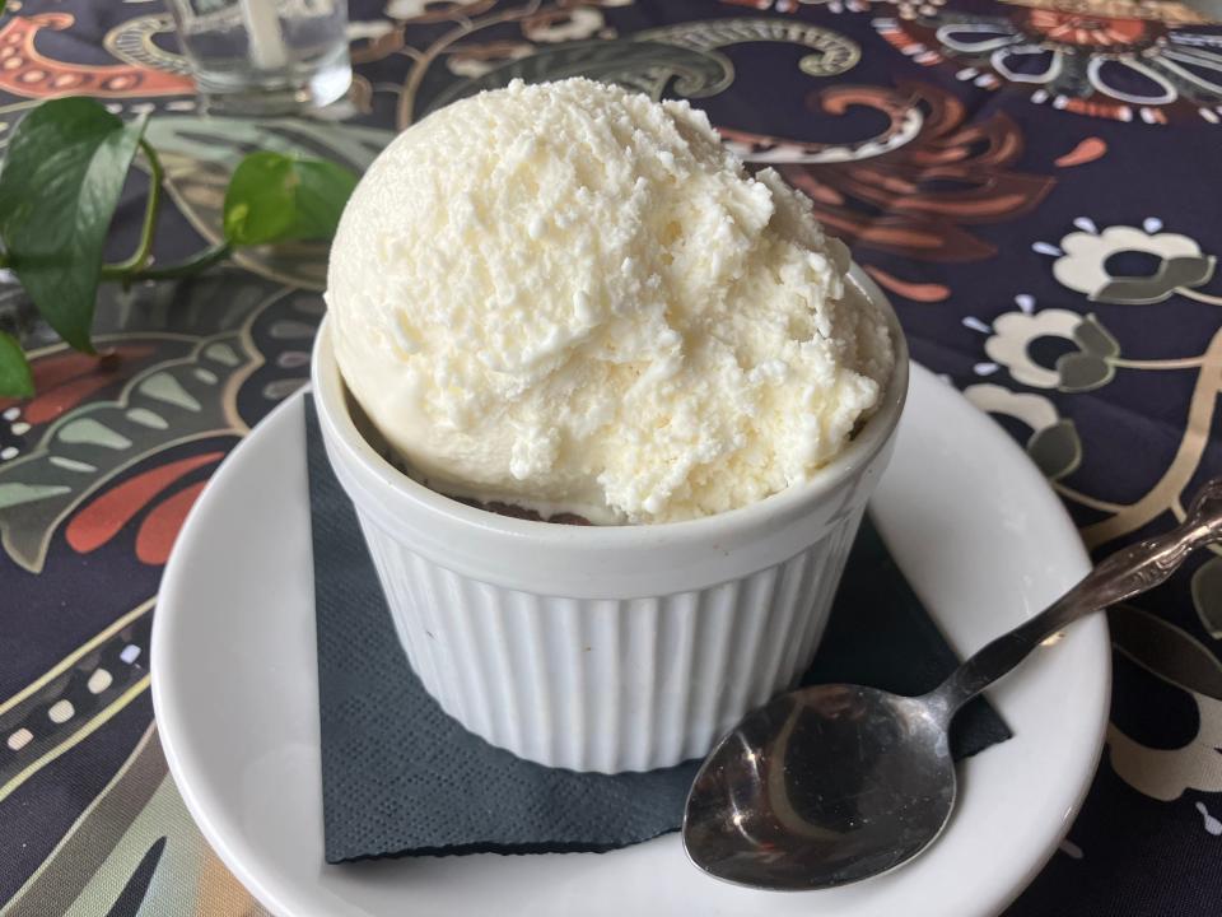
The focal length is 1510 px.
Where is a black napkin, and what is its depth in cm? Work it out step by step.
Position in the image: (504, 792)
Endpoints: (326, 731), (993, 711)
Span in the image = sqrt((993 - 326)^2 + (731 - 711)^2) = 667 px
True span: about 11.0 cm
Distance from the camera = focal length * true span / span in the image = 1510 * 11.0 / 667 = 24.9 cm
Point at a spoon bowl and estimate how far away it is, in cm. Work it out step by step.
Position in the image: (821, 789)
Endpoints: (684, 834), (948, 748)
Span in the image = sqrt((948 - 684)^2 + (834 - 748)^2) = 278 px
True span: about 4.4 cm
Distance from the camera = focal length * true span / span in the image = 1510 * 4.4 / 278 = 23.9 cm
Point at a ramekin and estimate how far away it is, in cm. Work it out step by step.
Position in the image: (607, 599)
Endpoints: (388, 604), (831, 594)
Span in the image = sqrt((831 - 388)^2 + (604 - 594)^2) = 443 px
True span: about 6.8 cm
Distance from the camera = focal length * true span / span in the image = 1510 * 6.8 / 443 = 23.2 cm
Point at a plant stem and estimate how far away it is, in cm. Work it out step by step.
Position in the image: (148, 215)
Endpoints: (133, 278), (155, 150)
Span in the image = sqrt((155 - 133)^2 + (278 - 150)^2) = 130 px
True span: about 3.1 cm
Distance from the camera = focal length * true span / span in the image = 1510 * 3.1 / 130 = 36.0 cm
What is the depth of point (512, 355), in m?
0.215
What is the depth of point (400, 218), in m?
0.222
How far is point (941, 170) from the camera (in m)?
0.396
